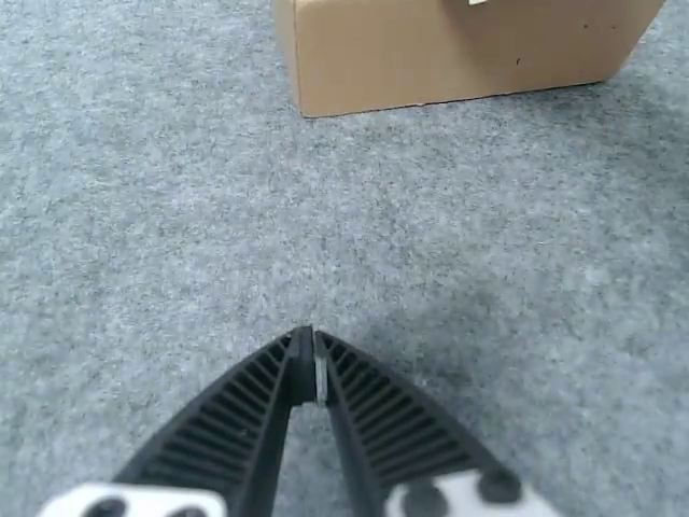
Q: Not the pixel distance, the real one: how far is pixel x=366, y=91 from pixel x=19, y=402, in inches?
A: 8.2 in
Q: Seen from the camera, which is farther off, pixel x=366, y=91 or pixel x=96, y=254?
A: pixel x=366, y=91
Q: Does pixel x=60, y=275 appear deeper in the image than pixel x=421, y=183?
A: no
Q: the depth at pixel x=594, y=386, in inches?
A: 7.4 in
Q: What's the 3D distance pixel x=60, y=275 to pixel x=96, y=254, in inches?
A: 0.6 in
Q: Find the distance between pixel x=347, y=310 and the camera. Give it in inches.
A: 8.0 in
